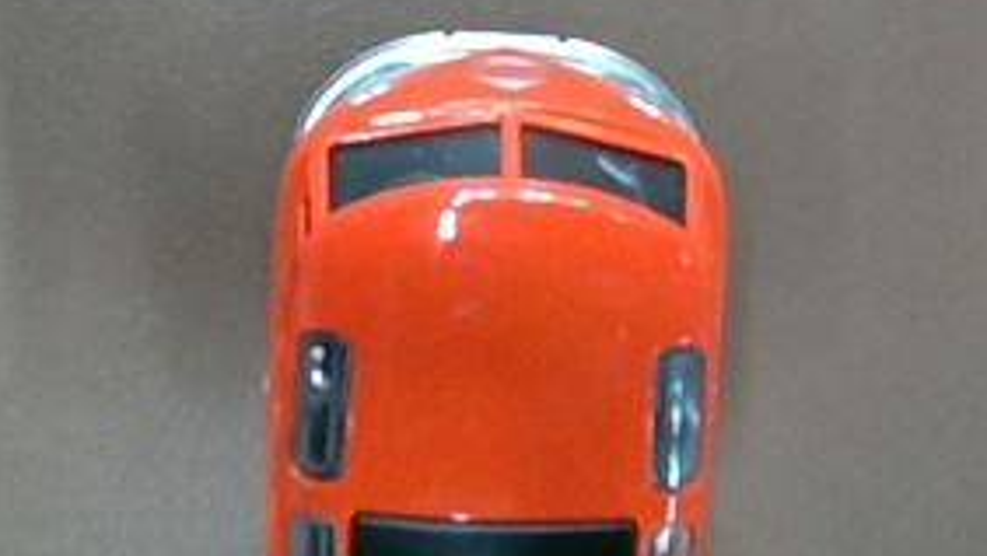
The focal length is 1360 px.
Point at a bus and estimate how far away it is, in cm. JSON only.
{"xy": [495, 326], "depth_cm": 13.2}
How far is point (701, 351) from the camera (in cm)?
14.1
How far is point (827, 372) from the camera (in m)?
0.180
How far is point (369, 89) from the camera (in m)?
0.145
